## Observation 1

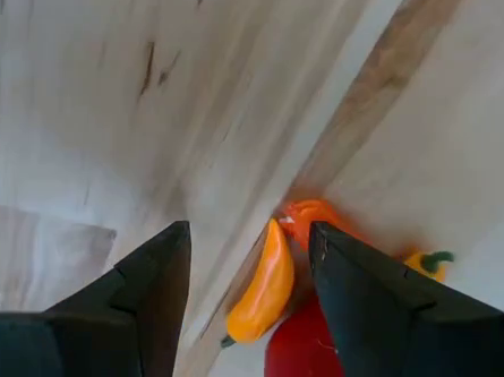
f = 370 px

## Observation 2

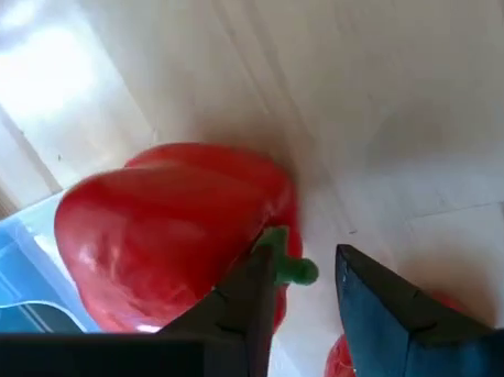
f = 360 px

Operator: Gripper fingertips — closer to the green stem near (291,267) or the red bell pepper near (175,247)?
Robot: The green stem
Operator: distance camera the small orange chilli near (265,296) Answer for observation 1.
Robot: 12 cm
